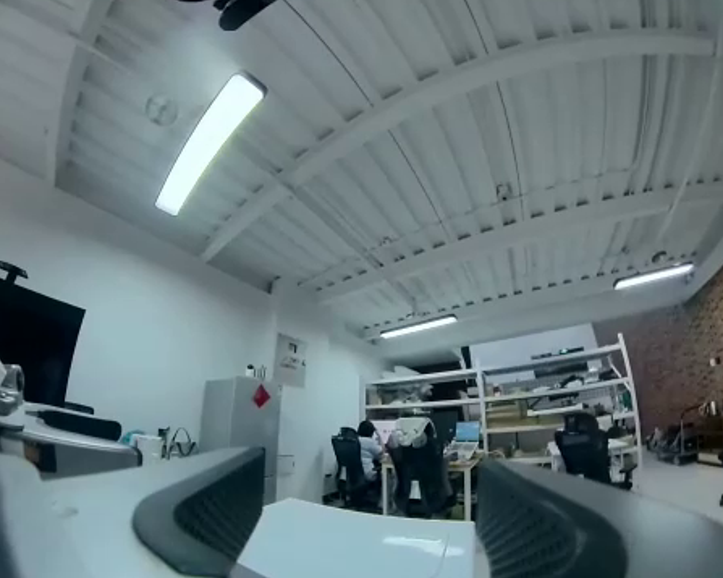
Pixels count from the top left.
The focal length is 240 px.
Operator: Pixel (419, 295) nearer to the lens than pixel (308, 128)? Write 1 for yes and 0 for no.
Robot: 0
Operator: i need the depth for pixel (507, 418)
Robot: Measured from the camera, pixel (507, 418) is 9.2 feet away.
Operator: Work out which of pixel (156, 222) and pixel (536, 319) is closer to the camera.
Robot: In this photo, of pixel (156, 222) and pixel (536, 319), the one closer to the camera is pixel (156, 222).
